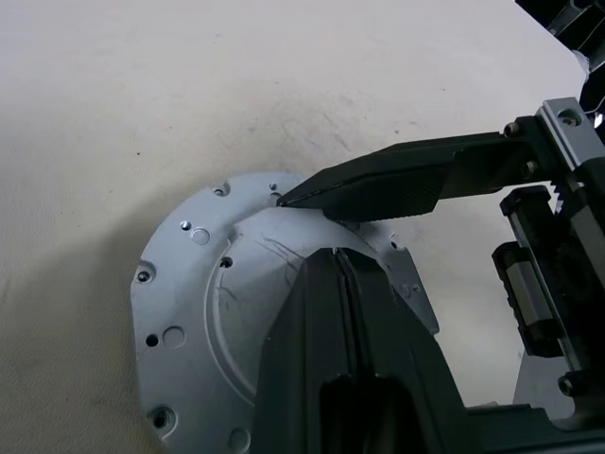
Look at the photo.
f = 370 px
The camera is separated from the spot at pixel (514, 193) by 12cm.
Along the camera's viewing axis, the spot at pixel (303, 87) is 20cm out.
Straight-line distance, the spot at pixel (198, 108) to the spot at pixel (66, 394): 12cm.
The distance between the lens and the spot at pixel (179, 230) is 10cm.
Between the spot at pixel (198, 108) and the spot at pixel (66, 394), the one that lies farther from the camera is the spot at pixel (198, 108).
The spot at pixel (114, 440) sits 10cm from the camera.
